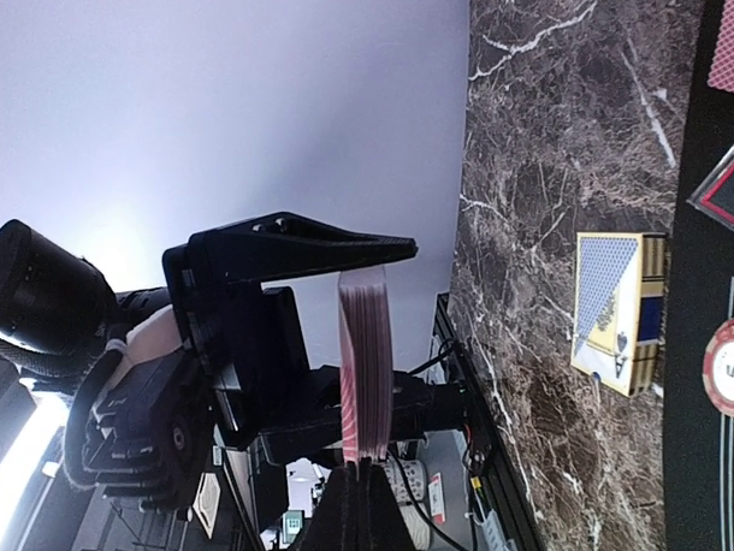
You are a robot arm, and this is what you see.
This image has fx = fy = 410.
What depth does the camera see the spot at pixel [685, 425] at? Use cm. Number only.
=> 16.0
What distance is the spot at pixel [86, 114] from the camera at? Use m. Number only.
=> 0.490
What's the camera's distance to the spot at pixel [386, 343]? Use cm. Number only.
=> 12.5
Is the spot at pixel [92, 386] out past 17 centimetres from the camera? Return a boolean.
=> false
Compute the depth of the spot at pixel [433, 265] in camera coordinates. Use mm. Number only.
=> 647
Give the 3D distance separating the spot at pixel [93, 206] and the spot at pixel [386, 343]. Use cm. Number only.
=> 62.8
